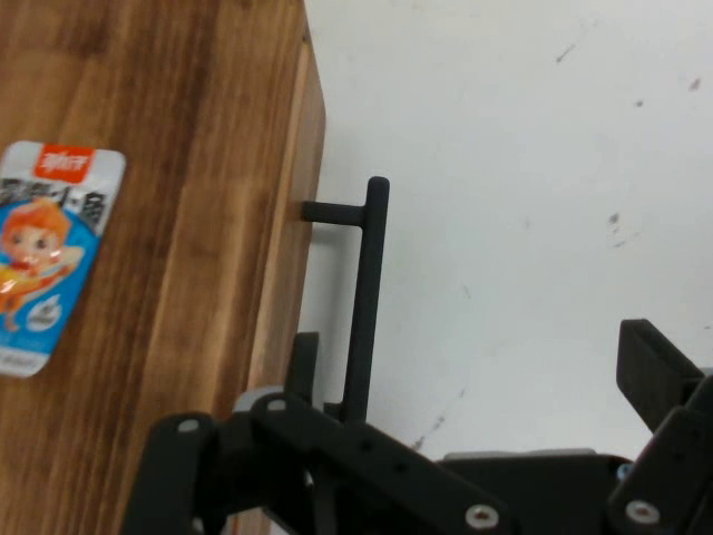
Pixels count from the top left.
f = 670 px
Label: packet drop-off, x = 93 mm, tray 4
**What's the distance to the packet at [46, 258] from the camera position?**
roughly 351 millimeters

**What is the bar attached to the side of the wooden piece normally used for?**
It is normally gripped to pull a drawer or door open and push it shut.

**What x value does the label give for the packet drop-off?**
93 mm

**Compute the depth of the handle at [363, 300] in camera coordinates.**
roughly 416 millimeters

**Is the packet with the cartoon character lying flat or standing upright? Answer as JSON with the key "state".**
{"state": "lying flat"}

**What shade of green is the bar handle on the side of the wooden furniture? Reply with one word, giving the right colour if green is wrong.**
Black

